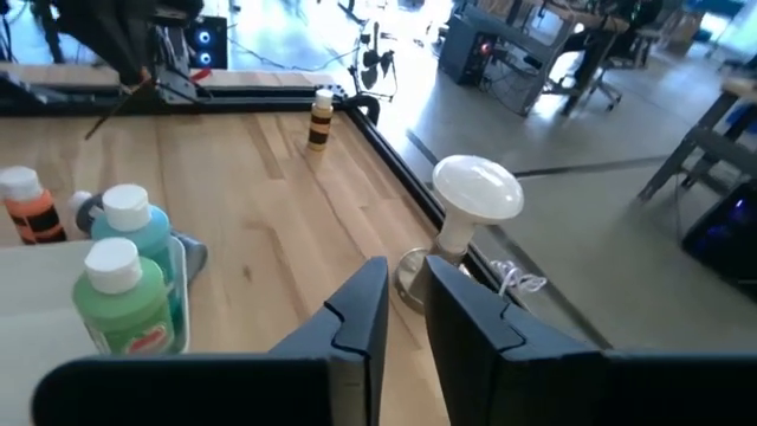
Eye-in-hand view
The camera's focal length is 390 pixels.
<question>The white cap near column 111, row 260: how far in front of the fingers, along the direction the hand points? Tell me briefly.</question>
<answer>Approx. 4 inches.</answer>
<question>Which way should I jog the tool to line it up with the white cap near column 111, row 260, left or right? Tell me briefly.</question>
<answer>The white cap near column 111, row 260? left.</answer>
